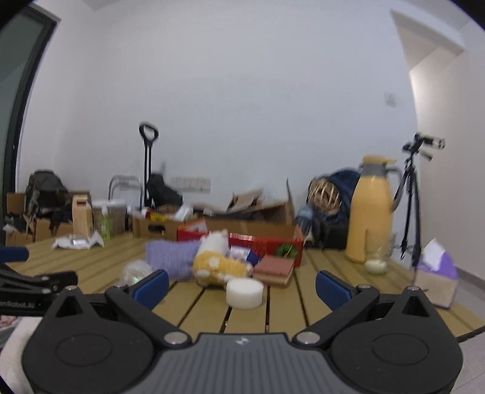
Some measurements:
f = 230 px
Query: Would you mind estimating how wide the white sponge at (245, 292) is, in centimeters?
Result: Something like 5.9 centimeters.
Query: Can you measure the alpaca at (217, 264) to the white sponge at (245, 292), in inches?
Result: The distance is about 3.4 inches.
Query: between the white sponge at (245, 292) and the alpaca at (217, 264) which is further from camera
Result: The alpaca is farther.
